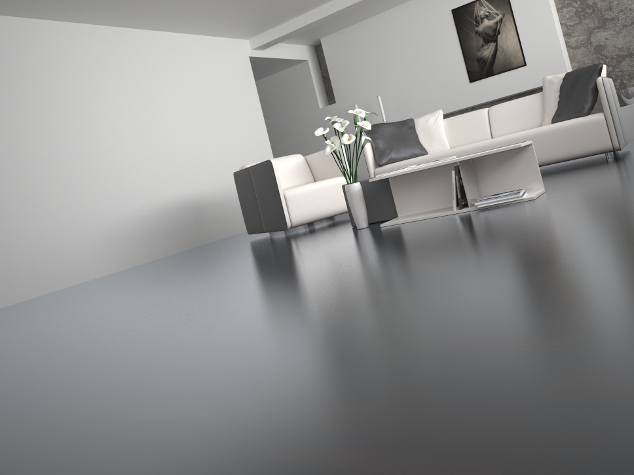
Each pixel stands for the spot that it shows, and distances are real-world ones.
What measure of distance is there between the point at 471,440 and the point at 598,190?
8.21ft

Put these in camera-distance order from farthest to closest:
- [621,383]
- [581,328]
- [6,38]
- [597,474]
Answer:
[6,38] → [581,328] → [621,383] → [597,474]

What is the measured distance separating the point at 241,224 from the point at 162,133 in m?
1.50

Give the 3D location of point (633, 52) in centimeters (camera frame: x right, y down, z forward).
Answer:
(370, -215, 652)

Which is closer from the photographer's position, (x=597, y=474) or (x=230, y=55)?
(x=597, y=474)

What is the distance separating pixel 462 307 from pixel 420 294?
0.80ft

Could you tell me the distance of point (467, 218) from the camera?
121 inches

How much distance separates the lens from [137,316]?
253 cm

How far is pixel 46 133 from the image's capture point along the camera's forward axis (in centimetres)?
517

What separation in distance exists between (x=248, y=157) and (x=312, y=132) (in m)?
1.93

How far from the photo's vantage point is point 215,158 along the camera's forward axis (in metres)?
6.84

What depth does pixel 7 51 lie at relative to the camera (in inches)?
195

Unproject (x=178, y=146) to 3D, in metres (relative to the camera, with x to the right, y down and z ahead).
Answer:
(-1.56, -1.03, 6.41)

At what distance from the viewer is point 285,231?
5.10m

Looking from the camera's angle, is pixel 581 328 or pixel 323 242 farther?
pixel 323 242

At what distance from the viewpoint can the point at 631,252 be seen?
60.5 inches

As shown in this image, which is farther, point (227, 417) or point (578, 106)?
point (578, 106)

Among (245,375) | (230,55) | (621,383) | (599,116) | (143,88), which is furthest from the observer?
(230,55)

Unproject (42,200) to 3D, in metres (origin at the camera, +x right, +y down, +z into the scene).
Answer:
(-2.43, -0.33, 5.09)

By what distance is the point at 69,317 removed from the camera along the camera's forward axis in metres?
3.08

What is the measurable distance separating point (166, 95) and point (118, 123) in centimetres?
76

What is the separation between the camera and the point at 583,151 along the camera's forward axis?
465 centimetres

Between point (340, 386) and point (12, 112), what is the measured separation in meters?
4.89
